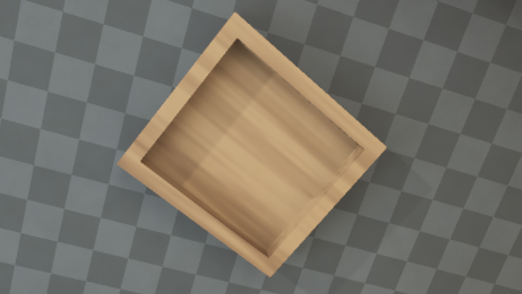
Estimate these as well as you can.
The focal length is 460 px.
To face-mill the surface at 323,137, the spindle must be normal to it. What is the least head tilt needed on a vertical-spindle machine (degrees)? 0
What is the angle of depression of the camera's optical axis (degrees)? 77
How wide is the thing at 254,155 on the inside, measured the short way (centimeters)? 6.0
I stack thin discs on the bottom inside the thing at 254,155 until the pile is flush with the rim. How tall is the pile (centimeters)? 0.9
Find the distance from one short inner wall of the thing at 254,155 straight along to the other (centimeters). 6.7
